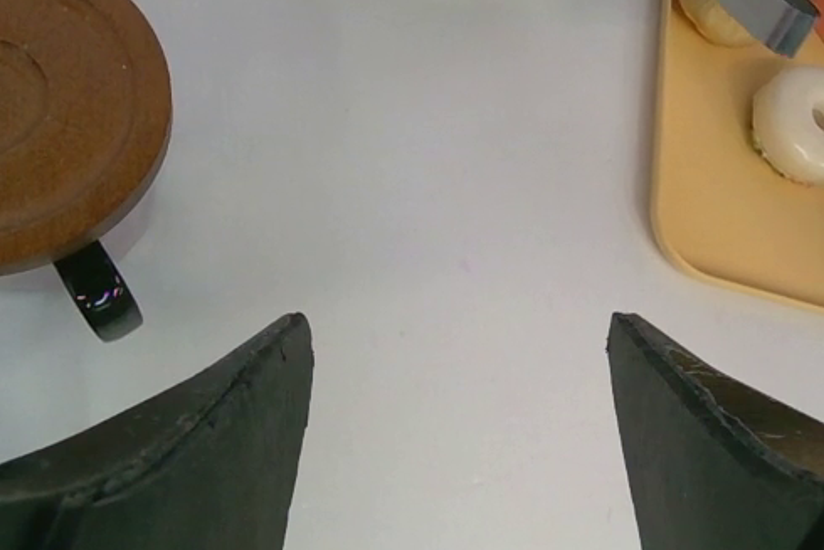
### Is there more horizontal room between the orange tray at (774, 237) and the left edge of the photo than between it and the right edge?
Yes.

### When the gripper slides sideways to push the white donut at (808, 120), which side of the gripper trails, left or right, from the camera's view?
Left.

### Should a person facing the camera turn right to look at the white donut?
No.

